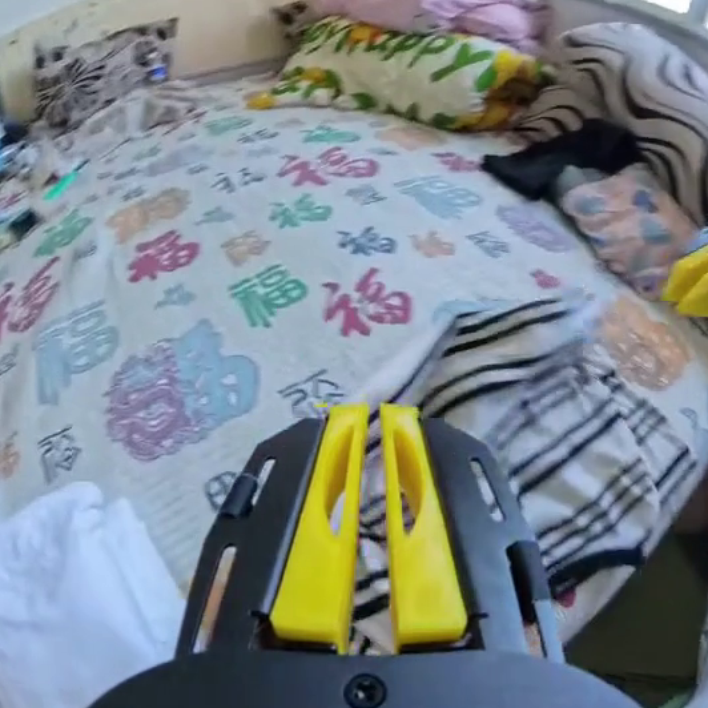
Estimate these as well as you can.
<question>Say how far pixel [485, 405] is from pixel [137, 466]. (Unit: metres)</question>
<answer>0.395 m</answer>
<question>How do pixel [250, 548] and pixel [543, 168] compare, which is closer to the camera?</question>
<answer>pixel [250, 548]</answer>
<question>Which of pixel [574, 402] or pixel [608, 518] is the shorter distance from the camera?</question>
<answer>pixel [608, 518]</answer>
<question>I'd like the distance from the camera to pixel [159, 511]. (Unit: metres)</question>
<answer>0.339 m</answer>
